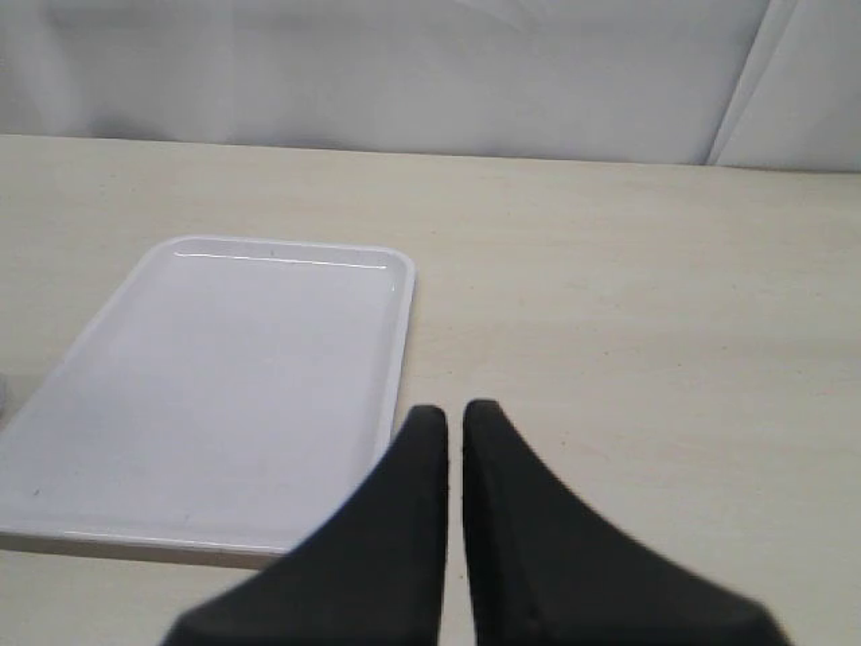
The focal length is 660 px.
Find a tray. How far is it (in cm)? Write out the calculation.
Pixel: (217, 411)
Edge pixels: (46, 382), (395, 407)
Apparent size = √((395 − 46)² + (407 − 382)²) = 350 px
True size ≈ 21.0 cm
Depth = focal length × true size / apparent size = 660 × 21.0 / 350 = 39.6 cm
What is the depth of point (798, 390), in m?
0.44
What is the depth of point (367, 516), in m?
0.08
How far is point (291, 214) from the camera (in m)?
0.59
